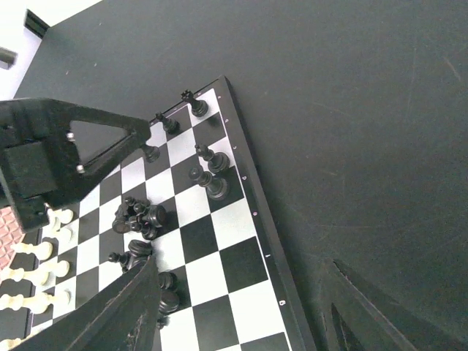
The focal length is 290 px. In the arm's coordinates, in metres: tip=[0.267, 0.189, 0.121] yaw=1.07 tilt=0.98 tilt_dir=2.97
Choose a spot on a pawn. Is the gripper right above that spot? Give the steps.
Pawn: pixel (216, 186)
Going straight down, the gripper lands at: (316, 295)
Error right in the picture ≈ -0.061 m
Error up in the picture ≈ 0.078 m
Picture right, in the arm's axes = (cos(yaw), sin(yaw)) = (cos(1.07), sin(1.07)) = (0.480, 0.877)
Picture up, in the arm's axes = (-sin(yaw), cos(yaw)) = (-0.877, 0.480)
Move = error right × picture right + error up × picture up = -0.061 × (0.480, 0.877) + 0.078 × (-0.877, 0.480) = (-0.098, -0.016) m
New position = tip + move = (0.267, 0.189) + (-0.098, -0.016) = (0.169, 0.173) m
Length of the move = √((-0.098)² + (-0.016)²) = 0.099 m
Lined up (within 0.02 m)? 0.099 ≥ 0.02, so no
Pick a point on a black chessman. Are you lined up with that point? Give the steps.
Black chessman: pixel (199, 105)
Going straight down, the gripper lands at: (316, 295)
Error right in the picture ≈ -0.083 m
Error up in the picture ≈ 0.168 m
Picture right, in the arm's axes = (cos(yaw), sin(yaw)) = (cos(1.07), sin(1.07)) = (0.480, 0.877)
Picture up, in the arm's axes = (-sin(yaw), cos(yaw)) = (-0.877, 0.480)
Move = error right × picture right + error up × picture up = -0.083 × (0.480, 0.877) + 0.168 × (-0.877, 0.480) = (-0.187, 0.008) m
New position = tip + move = (0.267, 0.189) + (-0.187, 0.008) = (0.080, 0.197) m
Length of the move = √((-0.187)² + 0.008²) = 0.187 m
Lined up (within 0.02 m)? 0.187 ≥ 0.02, so no
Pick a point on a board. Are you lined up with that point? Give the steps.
Board: pixel (221, 248)
Going straight down, the gripper lands at: (316, 295)
Error right in the picture ≈ -0.063 m
Error up in the picture ≈ 0.033 m
Picture right, in the arm's axes = (cos(yaw), sin(yaw)) = (cos(1.07), sin(1.07)) = (0.480, 0.877)
Picture up, in the arm's axes = (-sin(yaw), cos(yaw)) = (-0.877, 0.480)
Move = error right × picture right + error up × picture up = -0.063 × (0.480, 0.877) + 0.033 × (-0.877, 0.480) = (-0.059, -0.039) m
New position = tip + move = (0.267, 0.189) + (-0.059, -0.039) = (0.208, 0.150) m
Length of the move = √((-0.059)² + (-0.039)²) = 0.071 m
Lined up (within 0.02 m)? 0.071 ≥ 0.02, so no
